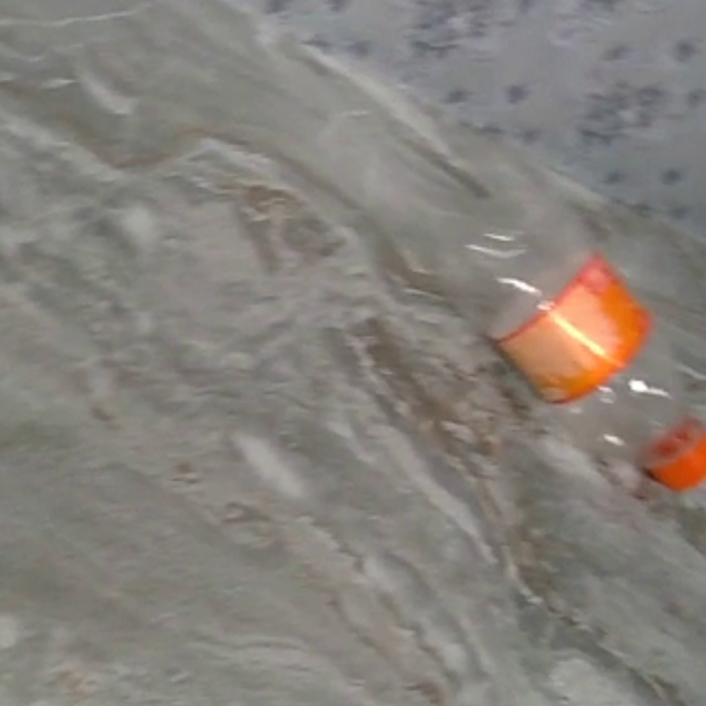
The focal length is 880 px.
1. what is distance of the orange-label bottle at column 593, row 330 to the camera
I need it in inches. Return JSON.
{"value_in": 14.3}
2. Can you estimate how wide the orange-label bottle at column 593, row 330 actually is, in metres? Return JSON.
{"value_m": 0.055}
